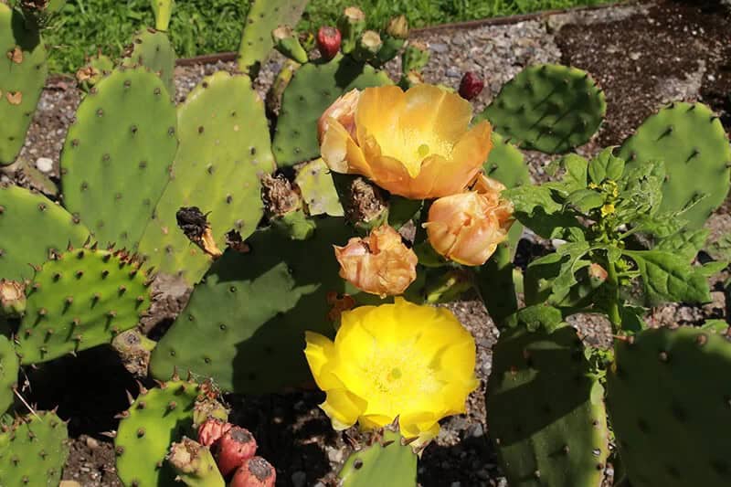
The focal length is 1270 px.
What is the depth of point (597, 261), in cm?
62.9
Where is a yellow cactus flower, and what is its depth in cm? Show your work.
Position in the image: (394, 367)
Endpoints: (312, 371), (474, 364)
Size in the image = sqrt((474 - 312)**2 + (371 - 364)**2) = 162 px
True size ~ 7.7 cm
Distance from the camera = focal length * true size / size in the image = 1270 * 7.7 / 162 = 60.4 cm
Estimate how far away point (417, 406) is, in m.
0.600
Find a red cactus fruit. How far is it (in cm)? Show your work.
Position in the image: (235, 449)
Endpoints: (221, 472), (247, 429)
Size in the image = sqrt((247 - 221)**2 + (472 - 429)**2) = 50 px
True size ~ 2.2 cm
Distance from the camera = focal length * true size / size in the image = 1270 * 2.2 / 50 = 55.9 cm
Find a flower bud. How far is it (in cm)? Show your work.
Position in the image: (470, 223)
Endpoints: (436, 250), (504, 187)
Size in the image = sqrt((504 - 436)**2 + (250 - 187)**2) = 93 px
True size ~ 4.0 cm
Distance from the camera = focal length * true size / size in the image = 1270 * 4.0 / 93 = 54.6 cm
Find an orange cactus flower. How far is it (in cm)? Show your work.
Position in the image: (405, 139)
Endpoints: (319, 128), (489, 152)
Size in the image = sqrt((489 - 319)**2 + (152 - 128)**2) = 172 px
True size ~ 7.6 cm
Distance from the camera = focal length * true size / size in the image = 1270 * 7.6 / 172 = 56.1 cm
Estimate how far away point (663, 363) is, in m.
0.527
